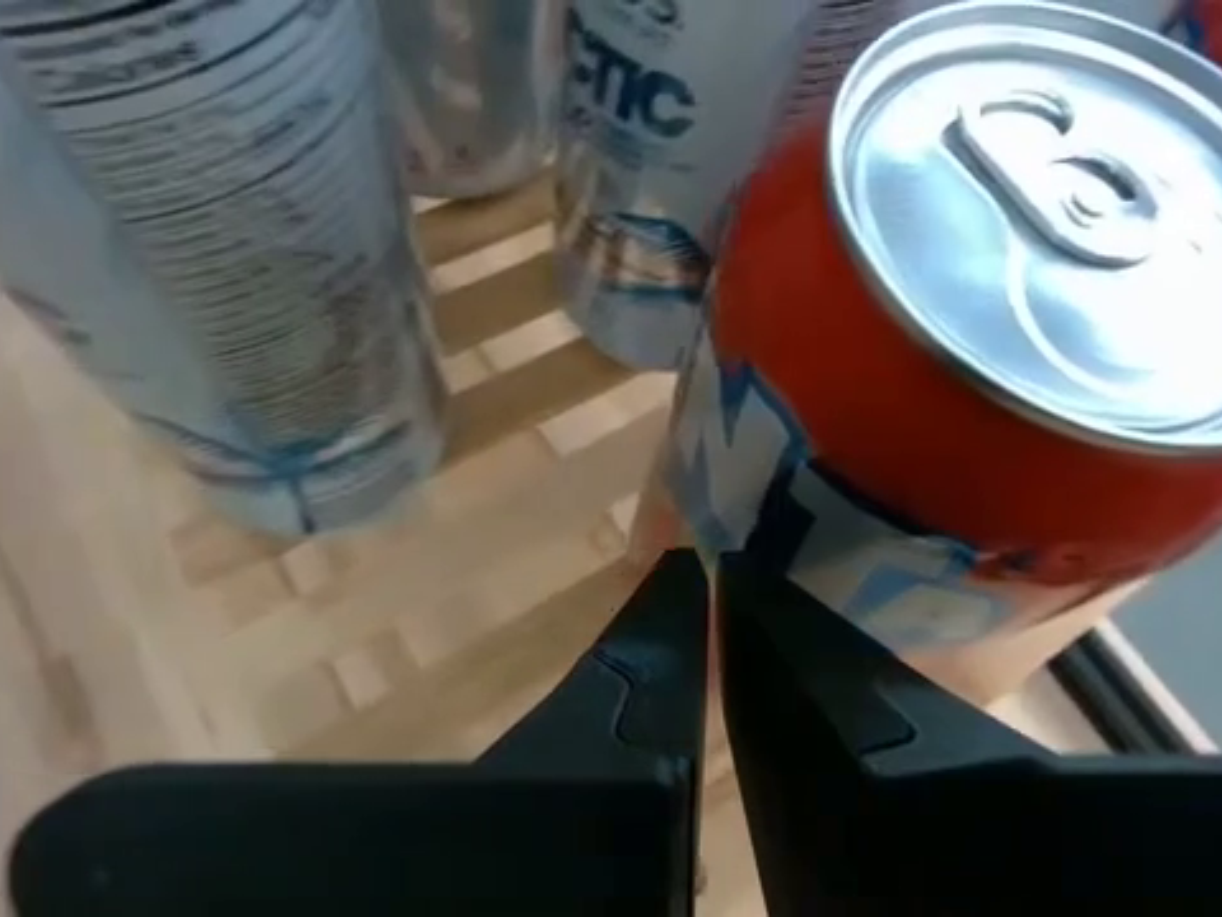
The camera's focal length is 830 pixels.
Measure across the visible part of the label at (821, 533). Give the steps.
Actual size ≈ 4.6 cm
Edge pixels: (676, 417), (958, 643)
Size in pixels = √((958 − 676)² + (643 − 417)²) = 361 px
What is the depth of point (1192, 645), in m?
1.255
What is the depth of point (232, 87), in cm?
7.9
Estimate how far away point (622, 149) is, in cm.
14.5
